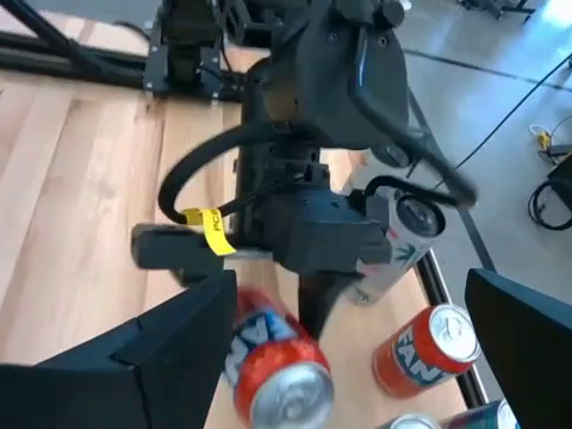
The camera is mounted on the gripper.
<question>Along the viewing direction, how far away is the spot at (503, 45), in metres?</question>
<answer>3.573 metres.</answer>
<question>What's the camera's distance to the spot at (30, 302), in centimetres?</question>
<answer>44.1 centimetres.</answer>
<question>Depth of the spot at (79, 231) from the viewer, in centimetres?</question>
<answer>50.4 centimetres.</answer>
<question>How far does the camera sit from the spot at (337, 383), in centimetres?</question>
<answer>41.3 centimetres.</answer>
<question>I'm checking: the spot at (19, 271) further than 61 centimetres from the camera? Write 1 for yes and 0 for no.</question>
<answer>0</answer>
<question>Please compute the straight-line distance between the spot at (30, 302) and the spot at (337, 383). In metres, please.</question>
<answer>0.344 metres.</answer>
